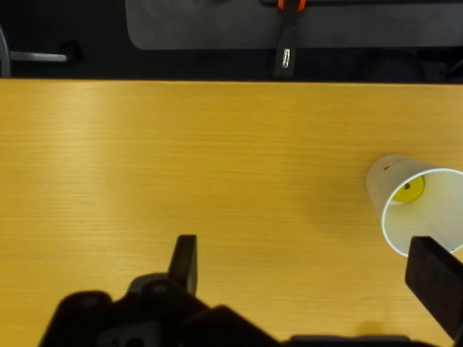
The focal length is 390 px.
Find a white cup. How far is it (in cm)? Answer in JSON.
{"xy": [441, 216], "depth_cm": 40.6}
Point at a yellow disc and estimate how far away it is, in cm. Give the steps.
Position in the image: (414, 192)
Edges: (395, 201), (423, 182)
Size in the image = sqrt((423 - 395)^2 + (201 - 182)^2) = 34 px
Physical size ≈ 3.7 cm
Depth = focal length * physical size / size in the image = 390 * 3.7 / 34 = 42.4 cm
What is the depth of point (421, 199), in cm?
44.6
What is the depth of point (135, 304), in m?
0.113
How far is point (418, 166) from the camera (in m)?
0.367
